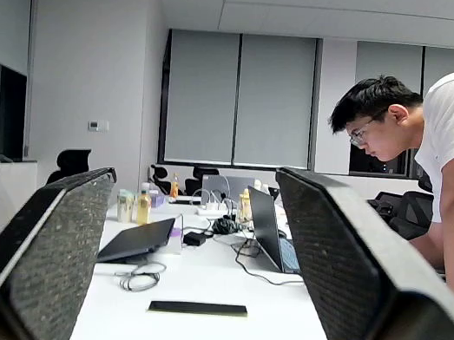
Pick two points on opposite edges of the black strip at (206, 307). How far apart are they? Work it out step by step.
Physical size ~ 21.6 cm
Opposite edges: (149, 305), (246, 310)
Apparent size = sqrt((246 - 149)**2 + (310 - 305)**2) = 97 px
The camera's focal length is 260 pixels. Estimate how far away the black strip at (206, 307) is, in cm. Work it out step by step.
Distance from the camera = focal length * physical size / apparent size = 260 * 21.6 / 97 = 57.9 cm
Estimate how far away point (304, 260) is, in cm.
7.9
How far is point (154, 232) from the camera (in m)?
0.916
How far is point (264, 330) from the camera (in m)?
0.522
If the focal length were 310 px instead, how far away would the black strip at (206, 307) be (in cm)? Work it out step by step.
Distance from the camera = focal length * physical size / apparent size = 310 * 21.6 / 97 = 69.0 cm
